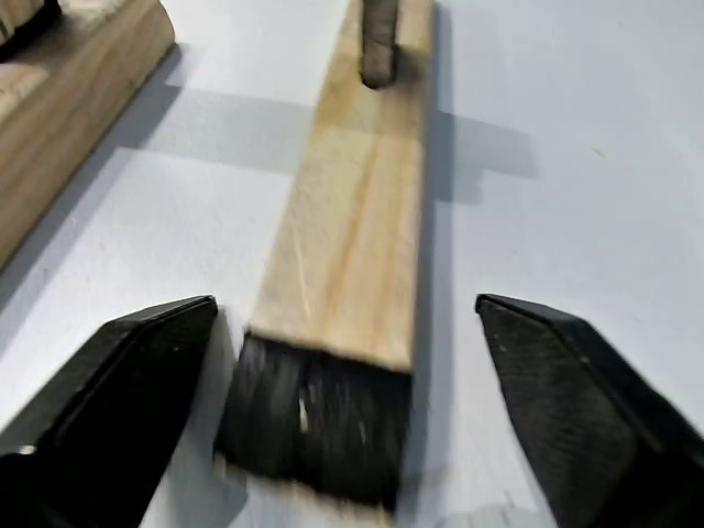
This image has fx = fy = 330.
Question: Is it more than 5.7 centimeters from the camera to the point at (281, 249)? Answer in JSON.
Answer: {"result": true}

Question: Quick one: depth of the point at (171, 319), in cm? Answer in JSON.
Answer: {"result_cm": 8.2}

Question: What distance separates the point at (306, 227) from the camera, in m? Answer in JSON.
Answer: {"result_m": 0.098}

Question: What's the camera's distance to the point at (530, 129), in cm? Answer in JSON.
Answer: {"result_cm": 14.0}

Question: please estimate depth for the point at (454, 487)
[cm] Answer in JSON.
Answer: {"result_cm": 8.3}

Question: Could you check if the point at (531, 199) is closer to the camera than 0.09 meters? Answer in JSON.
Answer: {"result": false}

